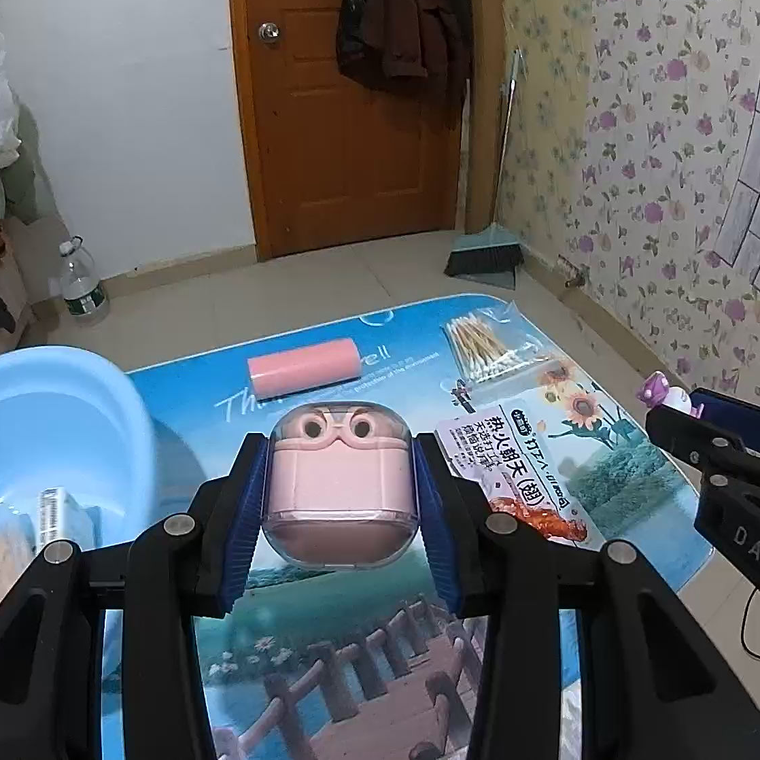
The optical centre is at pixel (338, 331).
Could you estimate the x, y, z coordinates of the pink cylinder relative to the camera? I'd like them in millimetres, and the axes are x right, y down, z forward.
(-9, 20, 324)
